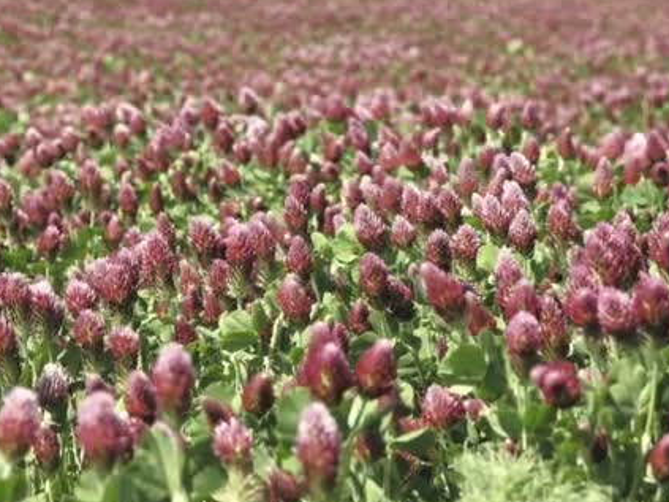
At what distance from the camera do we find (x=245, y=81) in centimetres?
1353

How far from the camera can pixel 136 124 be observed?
7.60 meters

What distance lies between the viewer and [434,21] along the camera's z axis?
2287 centimetres

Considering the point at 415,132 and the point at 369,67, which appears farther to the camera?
the point at 369,67

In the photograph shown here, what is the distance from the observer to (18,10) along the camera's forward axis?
2090 centimetres

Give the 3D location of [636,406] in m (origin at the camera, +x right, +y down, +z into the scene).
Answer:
(0.83, 0.43, 3.14)

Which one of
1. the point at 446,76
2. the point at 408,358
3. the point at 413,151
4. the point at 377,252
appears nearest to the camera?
the point at 408,358

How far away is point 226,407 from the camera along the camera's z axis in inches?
127

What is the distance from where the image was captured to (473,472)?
3004 millimetres

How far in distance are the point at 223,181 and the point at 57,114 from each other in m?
4.00

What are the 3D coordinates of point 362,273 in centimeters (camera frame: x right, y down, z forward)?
(9, 7, 374)

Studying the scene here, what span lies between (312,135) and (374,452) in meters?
4.92

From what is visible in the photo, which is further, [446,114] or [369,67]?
[369,67]

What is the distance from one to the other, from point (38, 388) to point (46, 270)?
1.77m

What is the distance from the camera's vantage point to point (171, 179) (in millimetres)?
6392

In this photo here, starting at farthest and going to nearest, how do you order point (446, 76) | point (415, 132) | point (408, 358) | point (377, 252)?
point (446, 76) > point (415, 132) > point (377, 252) > point (408, 358)

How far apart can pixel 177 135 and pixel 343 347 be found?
4034 mm

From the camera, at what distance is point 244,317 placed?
4.08 metres

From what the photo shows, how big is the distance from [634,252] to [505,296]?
43 cm

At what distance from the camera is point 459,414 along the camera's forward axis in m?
3.29

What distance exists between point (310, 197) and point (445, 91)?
8220 mm

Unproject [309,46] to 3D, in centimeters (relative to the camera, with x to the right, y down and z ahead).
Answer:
(-39, -313, 1761)

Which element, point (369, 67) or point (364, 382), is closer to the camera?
point (364, 382)
